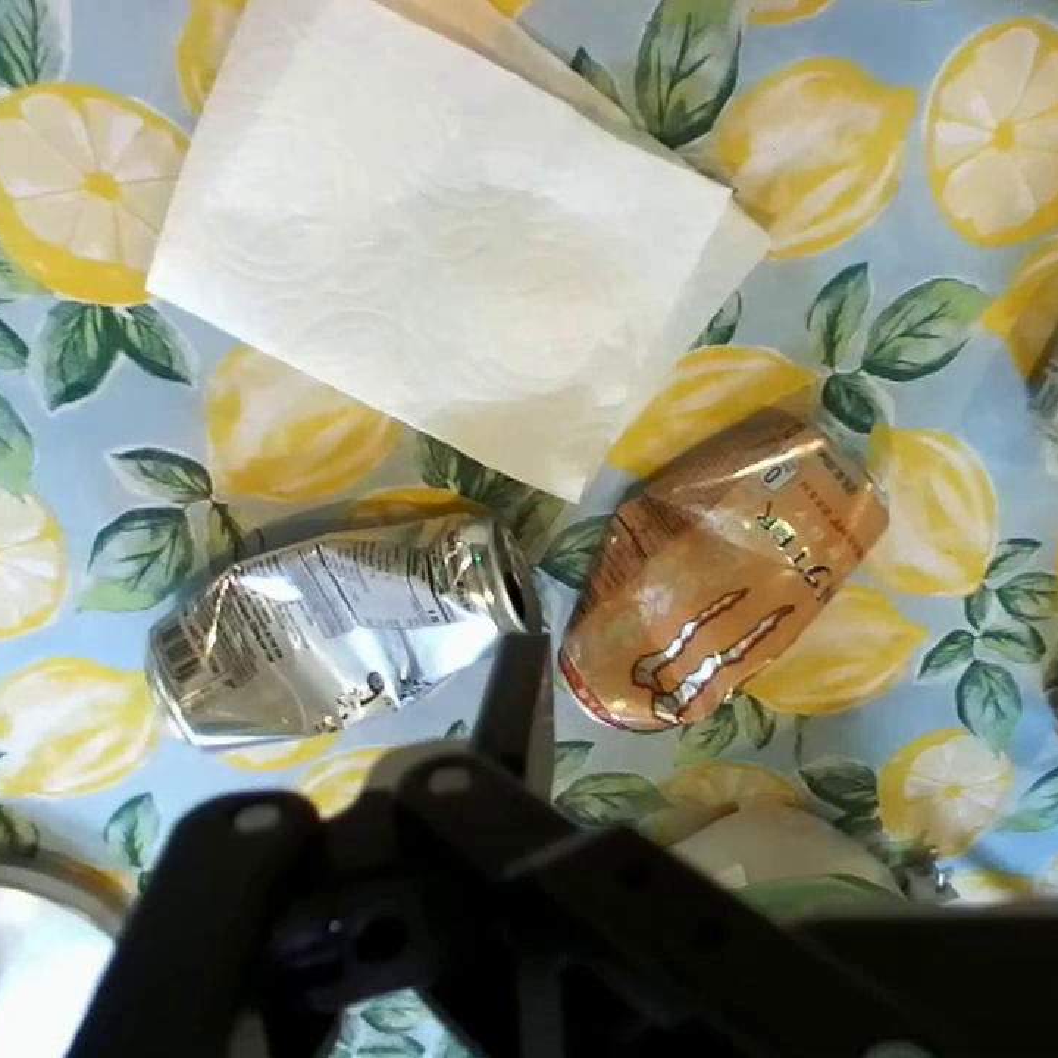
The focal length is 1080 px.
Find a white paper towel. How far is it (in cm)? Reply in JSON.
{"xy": [448, 252], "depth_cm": 40.5}
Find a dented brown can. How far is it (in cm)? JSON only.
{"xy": [722, 573], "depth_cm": 42.3}
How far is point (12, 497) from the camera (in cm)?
42.6
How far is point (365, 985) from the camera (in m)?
0.114
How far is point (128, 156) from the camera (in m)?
0.381
